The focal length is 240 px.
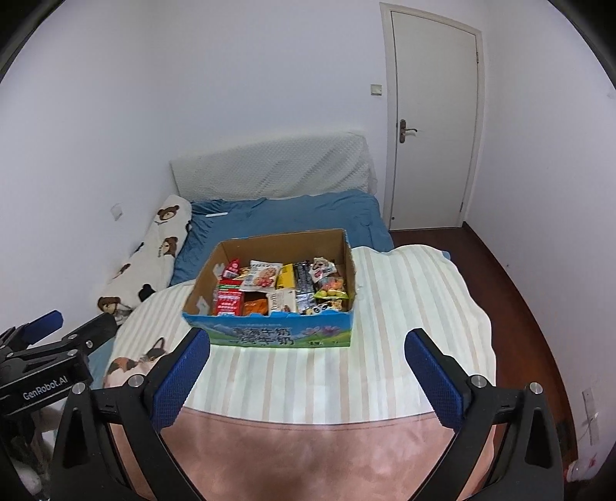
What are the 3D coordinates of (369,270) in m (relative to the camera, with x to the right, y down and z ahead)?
(0.145, 0.023, 0.548)

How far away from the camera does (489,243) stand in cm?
161.6

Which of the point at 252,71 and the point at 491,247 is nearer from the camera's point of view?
the point at 252,71

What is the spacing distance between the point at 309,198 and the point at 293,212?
19.4 centimetres

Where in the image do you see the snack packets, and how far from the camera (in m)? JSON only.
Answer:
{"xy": [281, 293], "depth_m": 0.474}

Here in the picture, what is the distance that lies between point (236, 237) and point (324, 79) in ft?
3.829

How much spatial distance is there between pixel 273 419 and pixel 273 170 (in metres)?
1.541

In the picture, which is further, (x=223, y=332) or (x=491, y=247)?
(x=491, y=247)

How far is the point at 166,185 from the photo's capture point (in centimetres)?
147.5

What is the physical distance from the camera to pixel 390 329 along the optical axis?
1.366ft

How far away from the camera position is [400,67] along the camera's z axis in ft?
3.642

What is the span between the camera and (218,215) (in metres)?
1.567

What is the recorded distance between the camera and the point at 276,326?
0.386m

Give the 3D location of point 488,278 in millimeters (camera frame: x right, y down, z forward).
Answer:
(1414, 136, 1475)

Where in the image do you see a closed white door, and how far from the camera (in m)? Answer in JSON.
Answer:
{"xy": [431, 116], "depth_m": 1.335}

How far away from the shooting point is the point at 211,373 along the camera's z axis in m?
0.404

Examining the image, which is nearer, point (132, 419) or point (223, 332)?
point (132, 419)

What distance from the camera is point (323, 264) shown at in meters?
0.536

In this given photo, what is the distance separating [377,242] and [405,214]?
3.174ft
